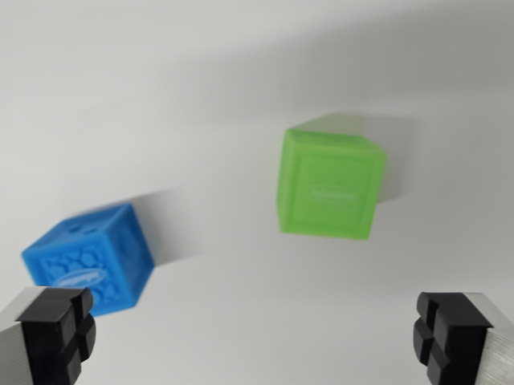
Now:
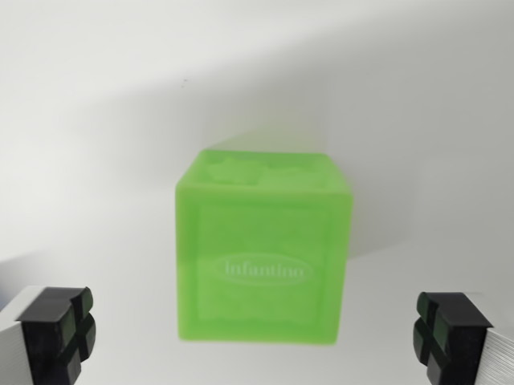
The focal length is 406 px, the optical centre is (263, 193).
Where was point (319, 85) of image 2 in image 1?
[362, 94]
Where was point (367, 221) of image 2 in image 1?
[383, 181]
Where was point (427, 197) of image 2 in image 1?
[421, 168]
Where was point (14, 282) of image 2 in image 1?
[155, 207]
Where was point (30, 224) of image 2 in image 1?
[173, 169]
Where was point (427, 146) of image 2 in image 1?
[424, 136]
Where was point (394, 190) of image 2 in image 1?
[402, 162]
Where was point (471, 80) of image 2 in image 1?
[452, 98]
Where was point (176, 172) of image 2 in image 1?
[269, 142]
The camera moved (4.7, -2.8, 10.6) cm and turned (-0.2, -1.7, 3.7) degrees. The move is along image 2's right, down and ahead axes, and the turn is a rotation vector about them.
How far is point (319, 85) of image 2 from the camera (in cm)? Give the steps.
Match in image 1: (362, 94)
Lens distortion: small
Corrected for the turn = (362, 94) rotated by (0.2, 1.7, -3.7) degrees = (368, 85)
Disparity in x = 368 - 319 = 49 px
Pixels from centre = 368 - 263 = 105 px
Depth = (focal length * move right - pixels from centre * move ahead) / disparity = (406 * 4.7 - 105 * 10.6) / 49 = (1908.2 - 1113) / 49 = 795.2 / 49 = 16.2 cm
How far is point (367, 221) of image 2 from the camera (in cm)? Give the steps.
Match in image 1: (383, 181)
Lens distortion: small
Corrected for the turn = (383, 181) rotated by (0.2, 1.7, -3.7) degrees = (395, 171)
Disparity in y = 171 - 221 = -50 px
Pixels from centre = 171 - 193 = -22 px
Depth = (focal length * move down - pixels from centre * move ahead) / disparity = (406 * (-2.8) - (-22) * 10.6) / (-50) = (-1136.8 - (-233.2)) / (-50) = -903.6 / (-50) = 18.1 cm
